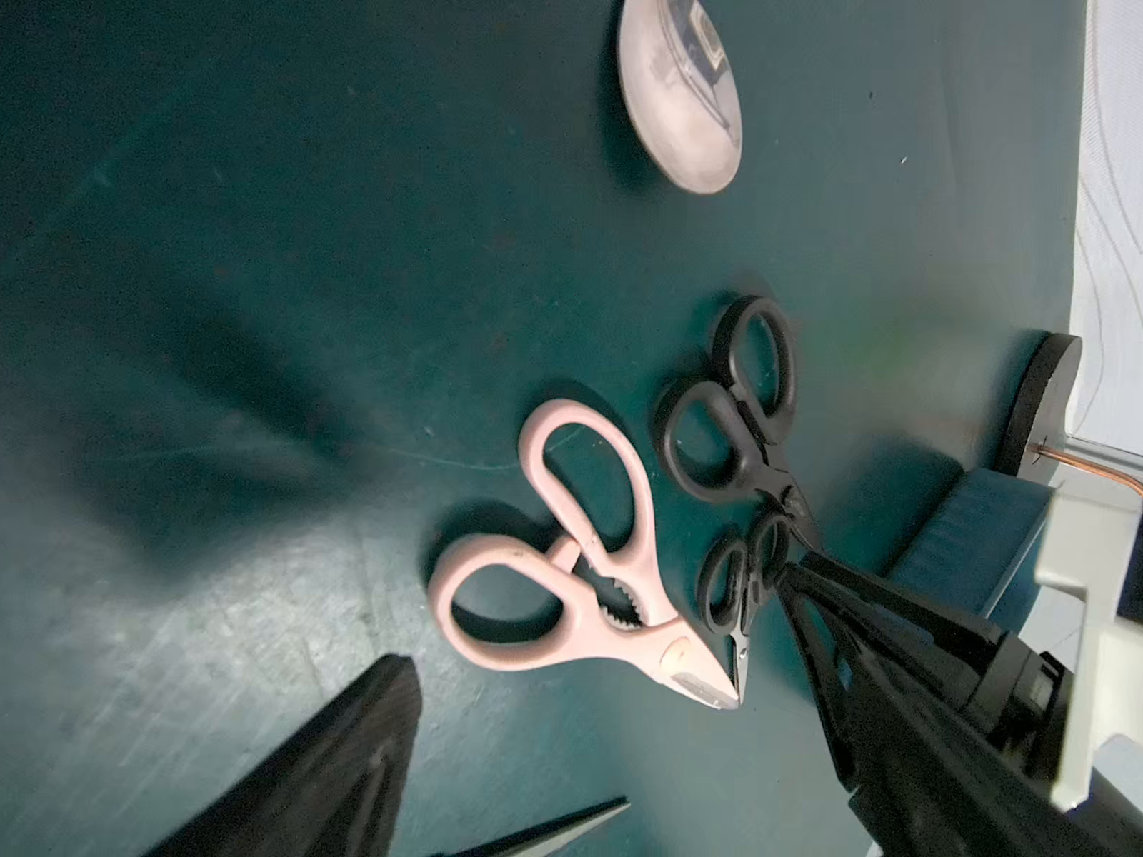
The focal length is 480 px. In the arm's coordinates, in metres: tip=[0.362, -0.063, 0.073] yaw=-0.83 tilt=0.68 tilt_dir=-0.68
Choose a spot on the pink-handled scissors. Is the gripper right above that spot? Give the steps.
Pink-handled scissors: pixel (664, 647)
Where the gripper would land: (516, 552)
Error right in the image ≈ 0.057 m
Error up in the image ≈ -0.070 m
Image right, in the arm's axes = (cos(yaw), sin(yaw)) = (cos(-0.83), sin(-0.83)) = (0.675, -0.738)
Image up, in the arm's axes = (-sin(yaw), cos(yaw)) = (0.738, 0.675)
Move = error right × image right + error up × image up = 0.057 × (0.675, -0.738) + (-0.070) × (0.738, 0.675) = (-0.013, -0.089) m
New position = tip + move = (0.362, -0.063) + (-0.013, -0.089) = (0.349, -0.152) m
Distance to move = √((-0.013)² + (-0.089)²) = 0.090 m
Lined up (within 0.02 m)? 0.090 ≥ 0.02, so no
